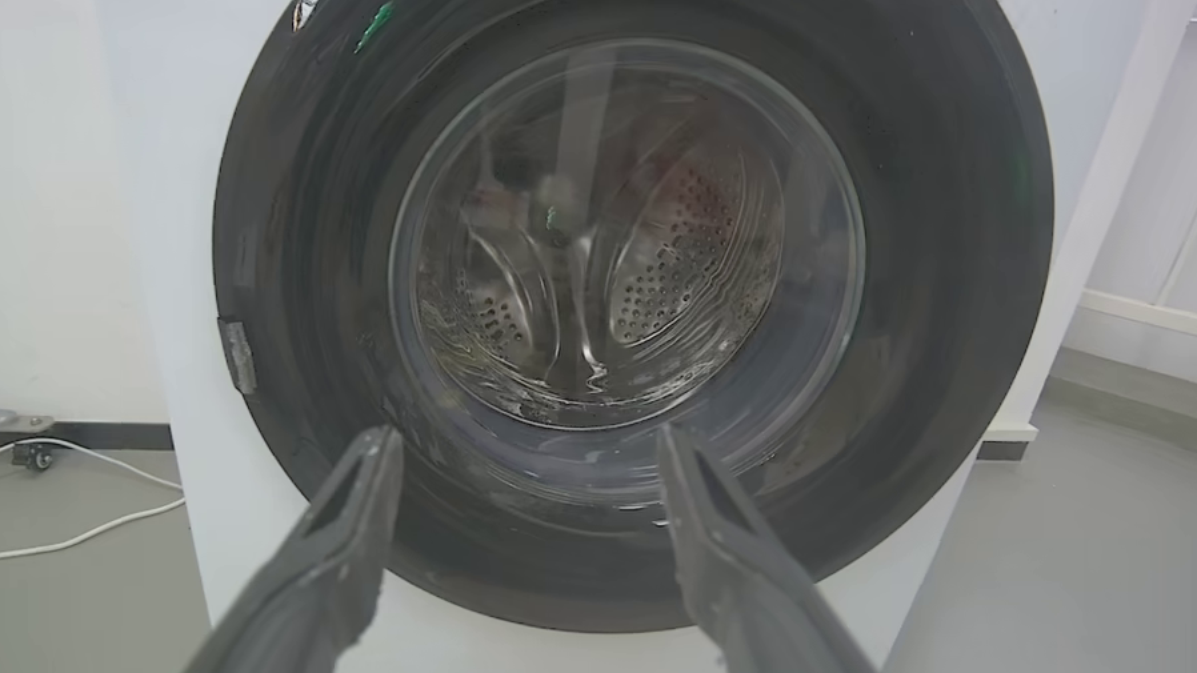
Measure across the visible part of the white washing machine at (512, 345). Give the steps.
True size ≈ 55.0 cm
Endpoints: (156, 345), (1027, 345)
Apparent size = 1027 - 156 = 871 px
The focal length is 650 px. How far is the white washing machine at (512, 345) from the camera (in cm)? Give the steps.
Distance from the camera = focal length * true size / apparent size = 650 * 55.0 / 871 = 41.0 cm
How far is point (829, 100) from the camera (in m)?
0.356
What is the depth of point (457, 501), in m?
0.463
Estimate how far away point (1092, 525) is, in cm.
107.5
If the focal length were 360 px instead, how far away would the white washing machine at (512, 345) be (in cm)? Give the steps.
Distance from the camera = focal length * true size / apparent size = 360 * 55.0 / 871 = 22.7 cm
